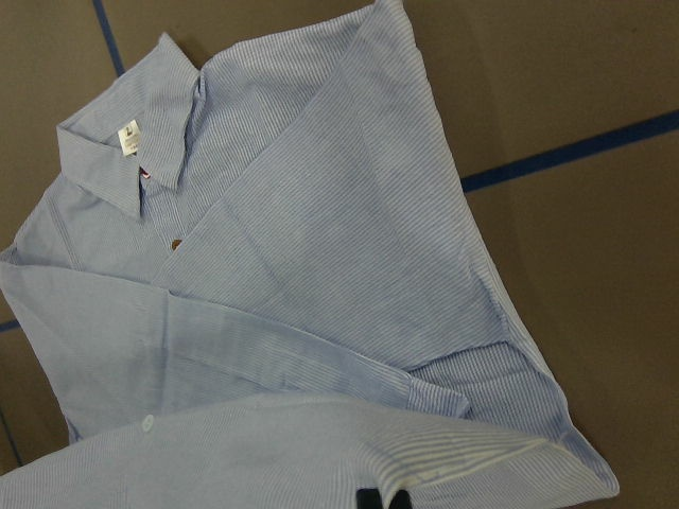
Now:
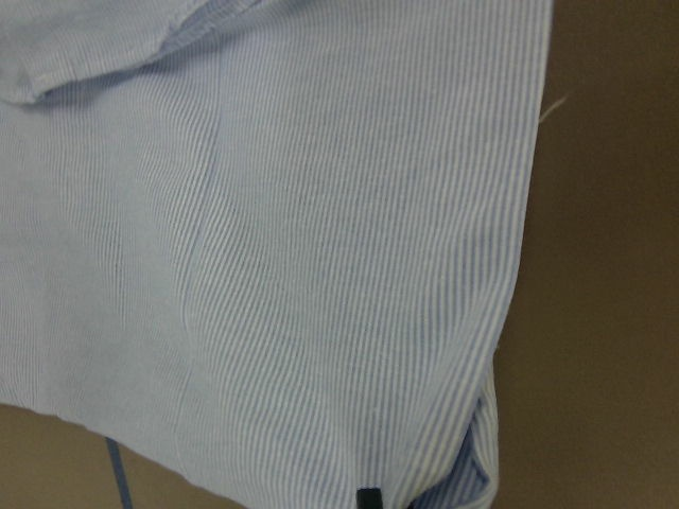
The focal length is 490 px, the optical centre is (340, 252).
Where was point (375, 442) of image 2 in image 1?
out of view
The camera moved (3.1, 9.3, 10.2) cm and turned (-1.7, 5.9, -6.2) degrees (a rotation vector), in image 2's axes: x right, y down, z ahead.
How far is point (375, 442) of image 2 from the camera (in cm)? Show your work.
Match in image 1: out of view, so can't triangulate
Estimated depth: about 21.4 cm
